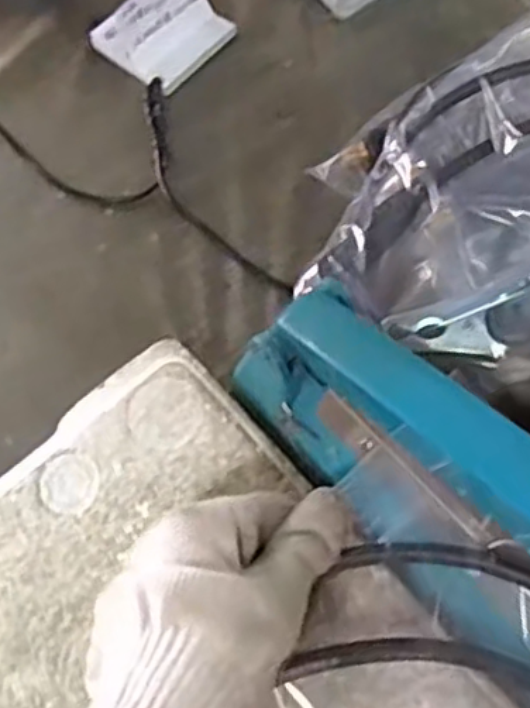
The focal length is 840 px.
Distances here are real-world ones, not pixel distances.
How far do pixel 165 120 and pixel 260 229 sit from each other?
10.3 cm

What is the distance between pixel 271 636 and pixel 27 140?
399 millimetres

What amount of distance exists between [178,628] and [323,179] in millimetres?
322

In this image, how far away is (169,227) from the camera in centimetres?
54.3

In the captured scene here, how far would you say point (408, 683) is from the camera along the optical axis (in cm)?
37.7

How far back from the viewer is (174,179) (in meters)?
0.552

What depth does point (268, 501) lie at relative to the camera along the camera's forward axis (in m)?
0.361

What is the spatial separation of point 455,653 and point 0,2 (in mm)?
560

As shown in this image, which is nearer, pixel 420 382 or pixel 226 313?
pixel 420 382

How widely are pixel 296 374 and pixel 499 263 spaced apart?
0.140m

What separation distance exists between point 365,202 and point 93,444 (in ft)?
0.686

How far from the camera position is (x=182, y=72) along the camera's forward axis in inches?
23.35

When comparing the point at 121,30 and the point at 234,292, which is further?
the point at 121,30

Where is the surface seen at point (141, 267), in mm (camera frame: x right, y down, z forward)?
(-79, -55, 533)

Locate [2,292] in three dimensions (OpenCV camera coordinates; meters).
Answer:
(-0.168, -0.039, 0.534)

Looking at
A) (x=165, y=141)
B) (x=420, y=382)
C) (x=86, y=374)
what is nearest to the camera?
(x=420, y=382)

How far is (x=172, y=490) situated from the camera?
41.5cm

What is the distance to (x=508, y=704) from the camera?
1.216 feet

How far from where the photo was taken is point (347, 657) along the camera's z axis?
1.173ft

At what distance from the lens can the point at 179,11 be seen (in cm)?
58.3

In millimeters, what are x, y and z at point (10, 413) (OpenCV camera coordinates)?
(-152, 35, 503)

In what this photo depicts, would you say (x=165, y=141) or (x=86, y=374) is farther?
(x=165, y=141)

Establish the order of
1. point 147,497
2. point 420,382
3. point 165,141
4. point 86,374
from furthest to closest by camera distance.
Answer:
point 165,141, point 86,374, point 147,497, point 420,382
